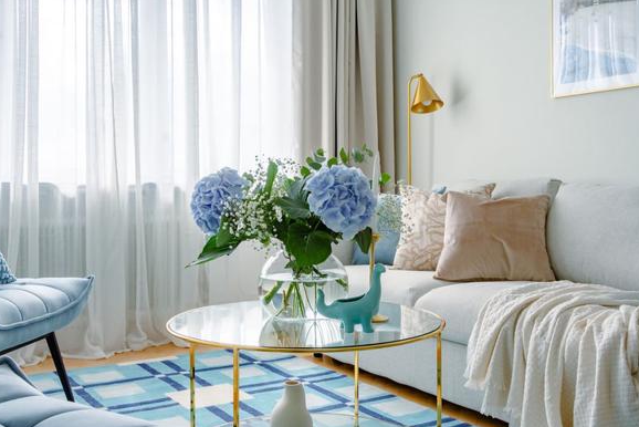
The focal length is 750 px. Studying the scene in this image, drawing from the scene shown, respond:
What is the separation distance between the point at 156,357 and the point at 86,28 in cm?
168

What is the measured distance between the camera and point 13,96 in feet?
11.8

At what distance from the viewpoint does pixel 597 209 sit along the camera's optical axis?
2983 millimetres

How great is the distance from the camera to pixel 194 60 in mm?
4077

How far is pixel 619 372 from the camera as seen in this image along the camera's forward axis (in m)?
2.02

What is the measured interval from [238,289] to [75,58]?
152cm

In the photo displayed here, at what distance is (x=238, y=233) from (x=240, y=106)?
7.64 ft

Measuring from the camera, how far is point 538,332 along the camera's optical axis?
2.26 metres

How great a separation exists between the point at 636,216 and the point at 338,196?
1505mm

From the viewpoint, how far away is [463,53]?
4.10 meters

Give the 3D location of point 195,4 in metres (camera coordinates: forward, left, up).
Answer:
(4.09, 0.67, 1.13)

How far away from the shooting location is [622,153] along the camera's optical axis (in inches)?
129

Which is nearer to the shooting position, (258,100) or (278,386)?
(278,386)

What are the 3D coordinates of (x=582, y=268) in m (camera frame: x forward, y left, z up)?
(2.98, -1.04, -0.22)

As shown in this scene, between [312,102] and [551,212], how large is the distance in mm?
1787

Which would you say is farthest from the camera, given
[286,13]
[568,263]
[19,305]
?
[286,13]

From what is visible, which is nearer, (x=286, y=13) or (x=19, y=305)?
(x=19, y=305)

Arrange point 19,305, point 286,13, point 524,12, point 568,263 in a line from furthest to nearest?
point 286,13 → point 524,12 → point 568,263 → point 19,305

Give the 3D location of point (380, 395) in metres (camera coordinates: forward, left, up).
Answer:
(3.05, -0.25, -0.74)

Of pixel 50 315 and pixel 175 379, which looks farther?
pixel 175 379

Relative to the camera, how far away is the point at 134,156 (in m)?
3.93

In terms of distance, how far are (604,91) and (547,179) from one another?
1.52ft

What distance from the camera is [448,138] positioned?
4225 mm
